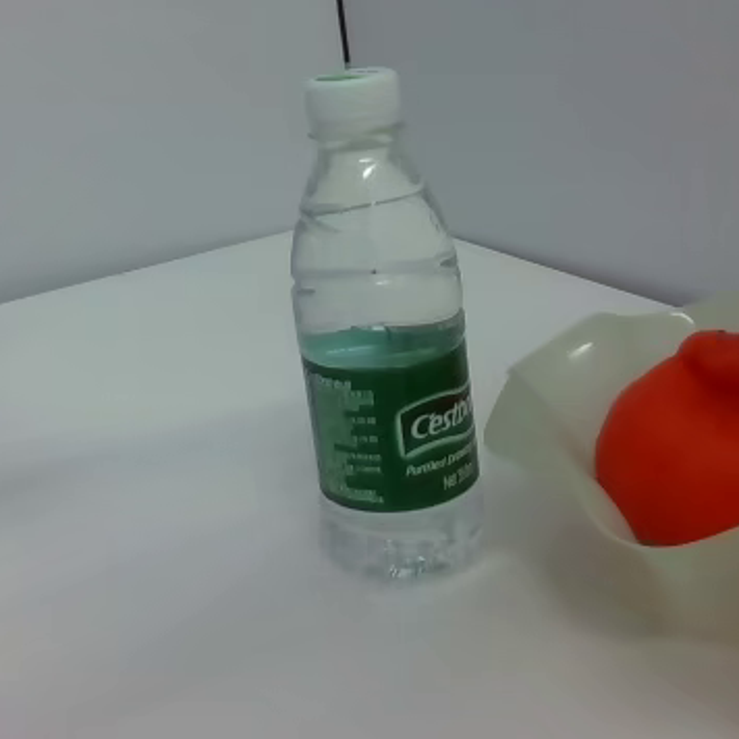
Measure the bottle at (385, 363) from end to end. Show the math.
Physical span ~ 17.8 cm
Edge pixels: (349, 69), (412, 576)
Span in the image = sqrt((412 - 349)**2 + (576 - 69)**2) = 511 px
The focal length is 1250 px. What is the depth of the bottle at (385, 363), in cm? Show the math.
Distance from the camera = focal length * physical span / span in the image = 1250 * 17.8 / 511 = 43.5 cm
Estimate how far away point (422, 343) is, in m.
0.422
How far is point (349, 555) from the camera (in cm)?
45.2
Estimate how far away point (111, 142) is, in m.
0.886
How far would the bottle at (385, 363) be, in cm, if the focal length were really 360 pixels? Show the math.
Distance from the camera = focal length * physical span / span in the image = 360 * 17.8 / 511 = 12.5 cm
